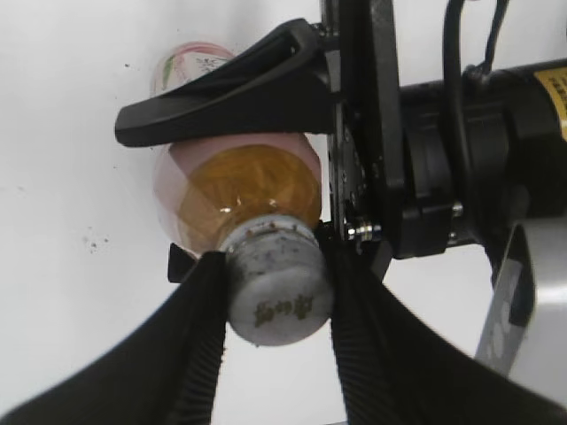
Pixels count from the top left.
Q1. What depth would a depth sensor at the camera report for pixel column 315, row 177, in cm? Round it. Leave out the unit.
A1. 15

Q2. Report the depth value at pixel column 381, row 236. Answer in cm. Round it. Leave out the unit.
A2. 15

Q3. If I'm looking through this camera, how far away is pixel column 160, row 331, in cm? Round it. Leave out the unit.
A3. 8

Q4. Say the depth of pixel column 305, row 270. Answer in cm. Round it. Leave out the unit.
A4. 11

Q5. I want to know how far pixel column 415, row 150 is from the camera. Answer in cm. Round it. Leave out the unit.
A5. 14

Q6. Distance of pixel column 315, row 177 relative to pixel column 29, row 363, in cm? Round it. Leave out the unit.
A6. 34

